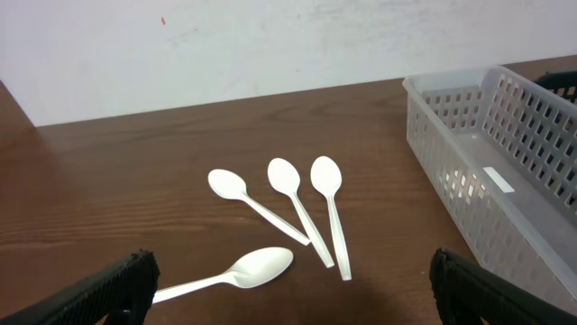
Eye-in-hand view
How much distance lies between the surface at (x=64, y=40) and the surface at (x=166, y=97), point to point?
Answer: 195 mm
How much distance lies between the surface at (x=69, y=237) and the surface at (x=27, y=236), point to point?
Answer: 61 mm
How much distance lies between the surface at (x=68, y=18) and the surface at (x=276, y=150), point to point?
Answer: 441 mm
